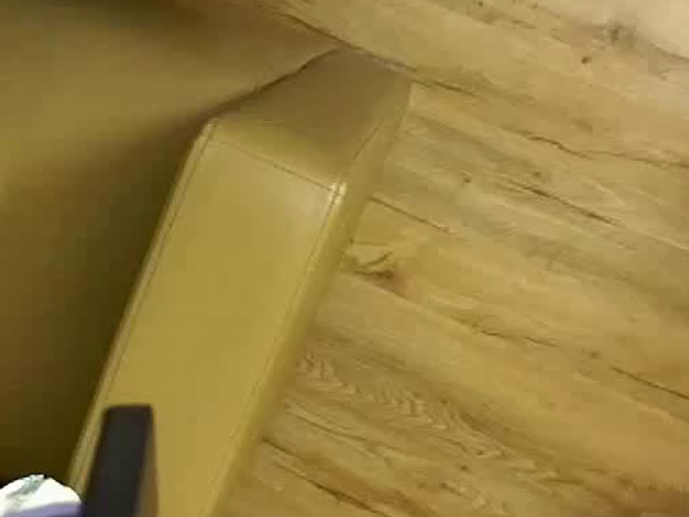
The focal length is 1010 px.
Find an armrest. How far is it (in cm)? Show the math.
Location: (279, 171)
Endpoints: (148, 258), (304, 328)
Apparent size = √((304 - 148)² + (328 - 258)²) = 171 px
True size ≈ 11.1 cm
Distance from the camera = focal length · true size / apparent size = 1010 · 11.1 / 171 = 65.6 cm
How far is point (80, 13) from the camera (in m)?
0.856
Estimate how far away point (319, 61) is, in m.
0.962
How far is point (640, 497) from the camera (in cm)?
137.1
